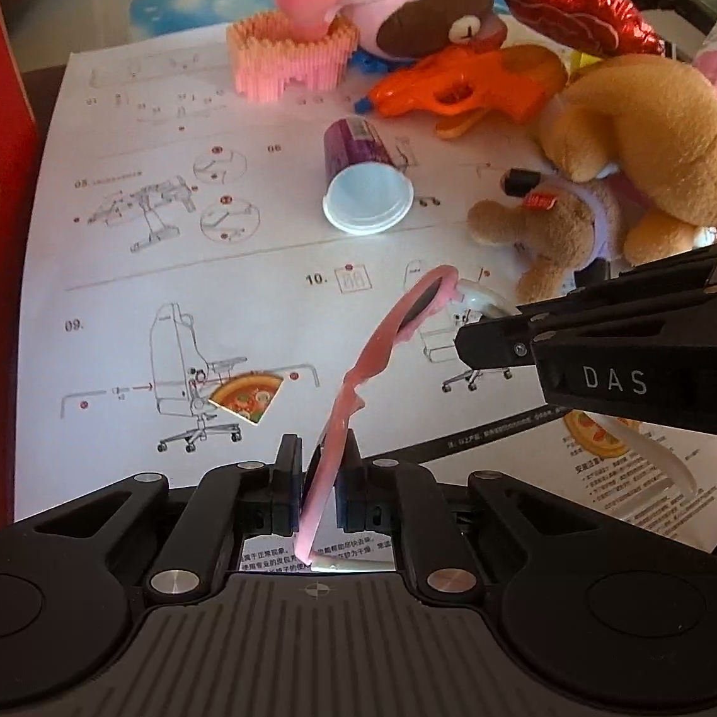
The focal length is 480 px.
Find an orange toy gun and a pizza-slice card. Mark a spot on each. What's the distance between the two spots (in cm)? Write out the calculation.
Orange toy gun: at (457, 84), depth ≈ 29.1 cm
Pizza-slice card: at (246, 399), depth ≈ 22.5 cm
Difference across the image ≈ 24.8 cm
Depth difference = 29.1 − 22.5 = 6.6 cm
Straight-line distance = √(difference across the image² + depth difference²) = √(24.8² + 6.6²) = 25.7 cm
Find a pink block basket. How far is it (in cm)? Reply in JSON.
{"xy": [287, 51], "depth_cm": 28.9}
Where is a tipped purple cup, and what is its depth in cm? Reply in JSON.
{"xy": [367, 181], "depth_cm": 24.8}
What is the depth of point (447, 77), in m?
0.292
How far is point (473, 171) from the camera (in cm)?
30.6
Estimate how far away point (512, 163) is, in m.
0.311
